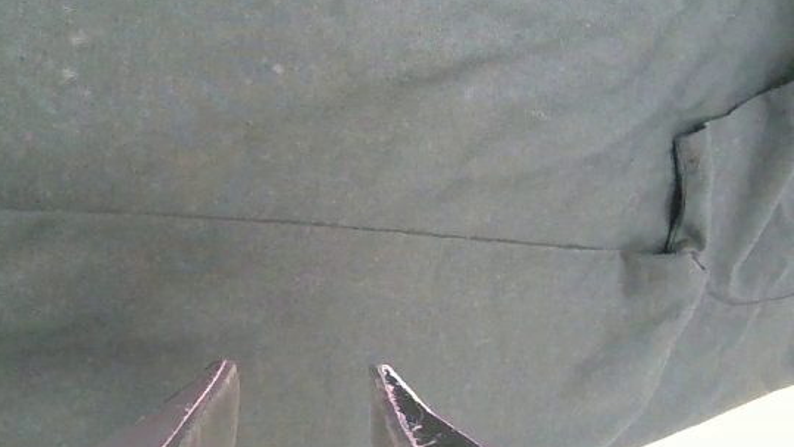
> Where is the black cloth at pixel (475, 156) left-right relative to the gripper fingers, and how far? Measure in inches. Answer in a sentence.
With respect to the gripper tips, the lateral displacement of the black cloth at pixel (475, 156) is 2.7 in right.
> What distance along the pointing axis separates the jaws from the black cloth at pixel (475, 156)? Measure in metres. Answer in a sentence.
The forward distance from the fingertips along the gripper's axis to the black cloth at pixel (475, 156) is 0.116 m.
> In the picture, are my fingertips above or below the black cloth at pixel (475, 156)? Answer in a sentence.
In the picture, the fingertips are below the black cloth at pixel (475, 156).
